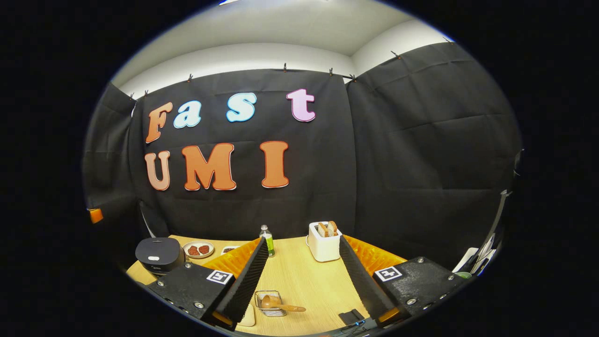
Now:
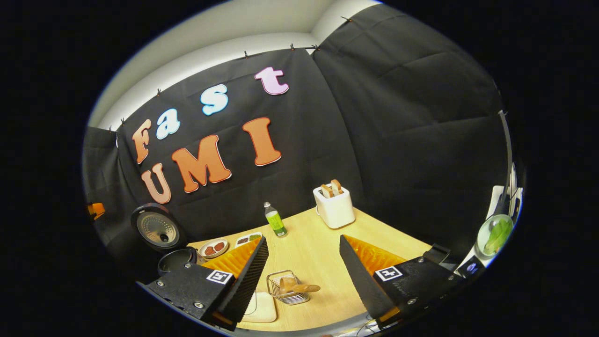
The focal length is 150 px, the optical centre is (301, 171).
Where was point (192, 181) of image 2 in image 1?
[194, 180]
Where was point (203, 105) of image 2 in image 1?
[228, 109]
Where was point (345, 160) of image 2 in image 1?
[345, 199]
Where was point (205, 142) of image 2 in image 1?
[219, 148]
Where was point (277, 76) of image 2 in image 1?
[307, 102]
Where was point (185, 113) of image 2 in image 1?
[208, 111]
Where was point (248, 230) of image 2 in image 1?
[236, 241]
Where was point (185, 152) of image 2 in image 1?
[196, 151]
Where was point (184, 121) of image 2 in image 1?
[205, 119]
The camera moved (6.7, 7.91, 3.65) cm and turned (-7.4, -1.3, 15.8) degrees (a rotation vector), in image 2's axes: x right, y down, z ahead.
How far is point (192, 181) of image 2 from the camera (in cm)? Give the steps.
In image 1: (194, 180)
Lens distortion: too large to triangulate
Depth by eye: about 75.3 cm
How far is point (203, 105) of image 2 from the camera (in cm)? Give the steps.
In image 1: (228, 109)
Lens distortion: too large to triangulate
Depth by eye: about 71.0 cm
